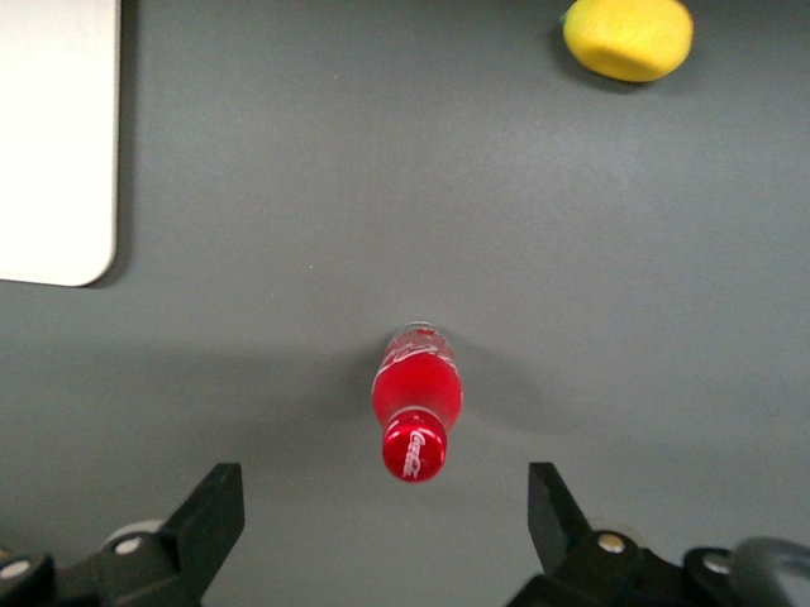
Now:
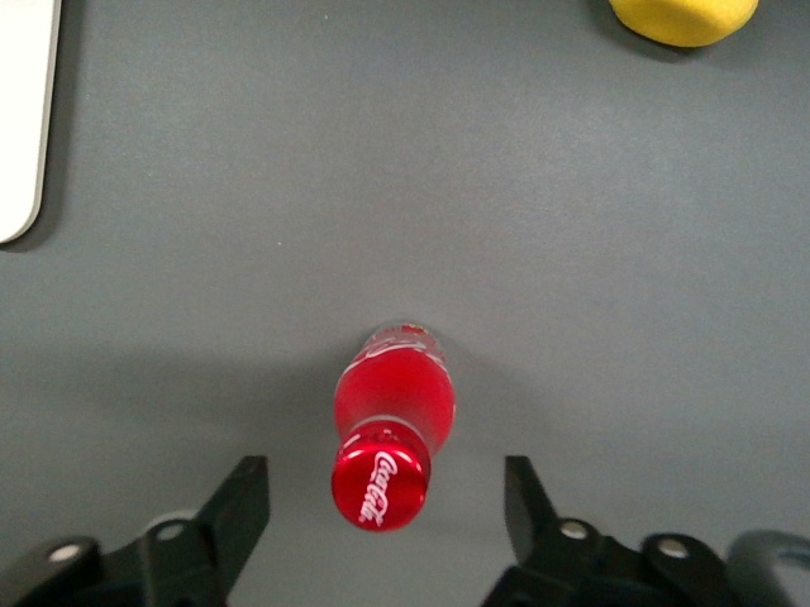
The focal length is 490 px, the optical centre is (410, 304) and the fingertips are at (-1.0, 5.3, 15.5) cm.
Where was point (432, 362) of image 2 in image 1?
[443, 362]
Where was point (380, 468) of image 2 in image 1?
[414, 442]
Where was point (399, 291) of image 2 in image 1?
[411, 299]
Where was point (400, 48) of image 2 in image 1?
[397, 98]
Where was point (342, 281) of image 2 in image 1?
[364, 294]
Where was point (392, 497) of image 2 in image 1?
[423, 460]
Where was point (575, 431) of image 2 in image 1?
[563, 404]
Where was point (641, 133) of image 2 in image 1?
[603, 155]
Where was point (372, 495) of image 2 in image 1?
[410, 459]
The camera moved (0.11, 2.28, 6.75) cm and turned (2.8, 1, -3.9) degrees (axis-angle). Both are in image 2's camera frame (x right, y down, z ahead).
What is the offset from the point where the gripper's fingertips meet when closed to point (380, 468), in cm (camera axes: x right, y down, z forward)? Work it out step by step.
Match in image 1: (414, 442)
Lens distortion: small, but there's too little parallax to triangulate reliably
Depth ≈ 14.8 cm
Right of the camera = (x − centre x) × depth / focal length = (380 − 410) × 14.8 / 490 = -0.9 cm
Down from the camera = (y − centre y) × depth / focal length = (468 − 304) × 14.8 / 490 = 5.0 cm
Offset = (right, down, depth) − fingertips = (-0.9, 5.0, 14.8) − (-1.0, 5.3, 15.5) = (0.1, -0.3, -0.7) cm
Would the fingertips close on that exact spot? yes
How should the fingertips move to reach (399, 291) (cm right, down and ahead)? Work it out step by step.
Match in image 1: (411, 299)
Lens distortion: small
With the camera's turn undone = (411, 299) rotated by (-2.8, -1, 3.9) degrees = (402, 323)
Disparity in y = 323 − 291 = 32 px
Pixels from centre = 323 − 304 = 19 px
Depth = (focal length × move down − pixels from centre × move ahead) / disparity = (490 × 2.28 − 19 × 6.75) / 32 = (1117.2 − 128.25) / 32 = 988.95 / 32 = 30.9 cm
Right of the camera = (x − centre x) × depth / focal length = (399 − 410) × 30.9 / 490 = -0.7 cm
Down from the camera = (y − centre y) × depth / focal length = (291 − 304) × 30.9 / 490 = -0.8 cm
Offset = (right, down, depth) − fingertips = (-0.7, -0.8, 30.9) − (-1.0, 5.3, 15.5) = (0.3, -6.1, 15.4) cm
Would the fingertips close on that exact spot? no
